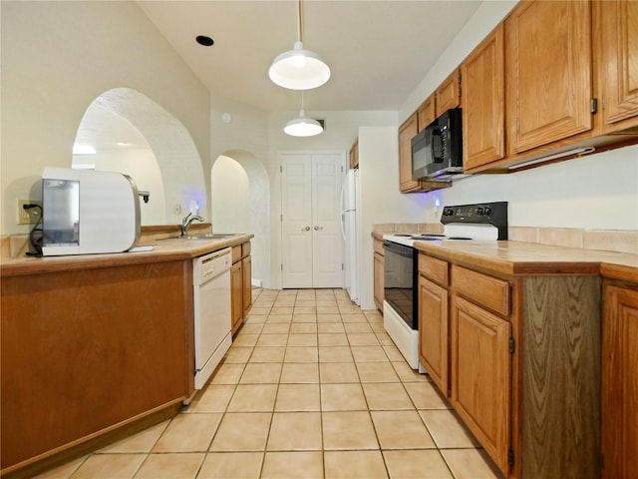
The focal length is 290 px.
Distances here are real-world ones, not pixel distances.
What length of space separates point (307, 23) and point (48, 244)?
7.47 ft

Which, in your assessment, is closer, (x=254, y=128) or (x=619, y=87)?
(x=619, y=87)

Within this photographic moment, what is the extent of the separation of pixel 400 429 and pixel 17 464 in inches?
63.0

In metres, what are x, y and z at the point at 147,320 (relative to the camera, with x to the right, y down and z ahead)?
(-0.84, 0.40, 1.42)

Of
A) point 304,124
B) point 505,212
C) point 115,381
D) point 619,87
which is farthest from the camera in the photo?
point 304,124

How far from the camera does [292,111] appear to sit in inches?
166

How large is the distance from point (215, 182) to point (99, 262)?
3937 mm

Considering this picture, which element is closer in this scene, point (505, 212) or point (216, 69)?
point (505, 212)

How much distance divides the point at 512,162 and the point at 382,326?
1.83m

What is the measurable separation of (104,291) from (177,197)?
2.18m

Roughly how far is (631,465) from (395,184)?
2.88 m

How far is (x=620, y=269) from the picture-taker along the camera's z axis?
87 centimetres

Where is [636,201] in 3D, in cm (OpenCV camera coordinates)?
(129, -16, 118)

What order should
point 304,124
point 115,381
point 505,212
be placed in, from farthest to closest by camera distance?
1. point 304,124
2. point 505,212
3. point 115,381

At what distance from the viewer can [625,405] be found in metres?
0.89

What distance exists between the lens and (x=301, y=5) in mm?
2088

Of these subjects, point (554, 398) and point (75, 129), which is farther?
point (75, 129)

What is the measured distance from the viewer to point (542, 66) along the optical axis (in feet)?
4.47

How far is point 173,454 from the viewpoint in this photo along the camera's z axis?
1309mm

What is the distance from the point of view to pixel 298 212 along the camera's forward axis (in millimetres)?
4387

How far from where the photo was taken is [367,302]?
11.3 feet

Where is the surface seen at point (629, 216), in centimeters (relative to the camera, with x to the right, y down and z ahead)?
(129, -10, 121)

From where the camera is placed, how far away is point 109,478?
119 centimetres
